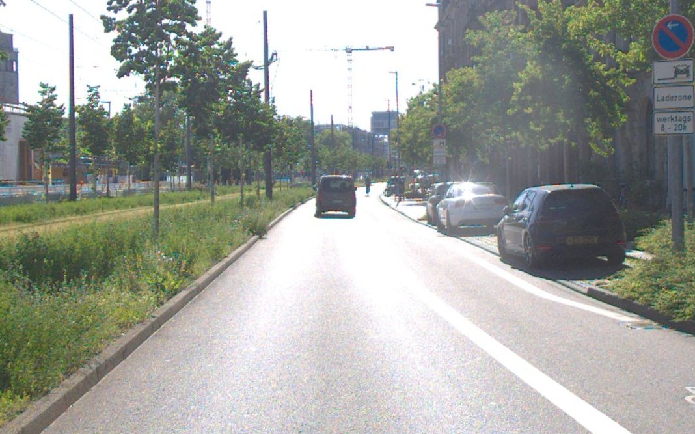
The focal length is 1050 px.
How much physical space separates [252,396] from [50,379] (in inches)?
56.5

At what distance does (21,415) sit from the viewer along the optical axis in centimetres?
656

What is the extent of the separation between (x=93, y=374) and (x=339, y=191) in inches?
1551

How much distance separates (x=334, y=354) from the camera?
31.6 feet

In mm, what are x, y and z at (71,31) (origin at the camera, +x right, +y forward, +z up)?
(-14202, 53987, 9107)

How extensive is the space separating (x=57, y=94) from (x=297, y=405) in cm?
4401

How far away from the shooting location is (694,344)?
1035cm

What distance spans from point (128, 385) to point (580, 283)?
9601 millimetres

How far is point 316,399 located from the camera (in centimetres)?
758

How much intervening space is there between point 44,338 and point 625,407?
14.0 ft

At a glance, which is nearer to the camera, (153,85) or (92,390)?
(92,390)

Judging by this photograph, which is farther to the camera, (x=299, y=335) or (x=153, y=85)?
(x=153, y=85)

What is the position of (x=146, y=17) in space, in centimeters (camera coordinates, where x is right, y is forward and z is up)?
(-368, 1911, 347)

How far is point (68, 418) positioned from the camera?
6815mm

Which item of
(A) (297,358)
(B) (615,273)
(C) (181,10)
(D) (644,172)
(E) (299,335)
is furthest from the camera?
(D) (644,172)

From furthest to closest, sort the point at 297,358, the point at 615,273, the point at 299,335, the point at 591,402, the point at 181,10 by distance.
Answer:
the point at 181,10, the point at 615,273, the point at 299,335, the point at 297,358, the point at 591,402

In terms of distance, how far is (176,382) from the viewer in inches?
319

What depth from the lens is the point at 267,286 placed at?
15.4 m

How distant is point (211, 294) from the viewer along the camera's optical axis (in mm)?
14190

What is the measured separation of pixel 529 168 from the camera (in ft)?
206

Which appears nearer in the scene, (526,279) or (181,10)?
(526,279)

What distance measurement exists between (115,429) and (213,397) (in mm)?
1153

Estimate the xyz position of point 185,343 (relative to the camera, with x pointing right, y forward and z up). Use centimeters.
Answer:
(-155, 1009, -115)
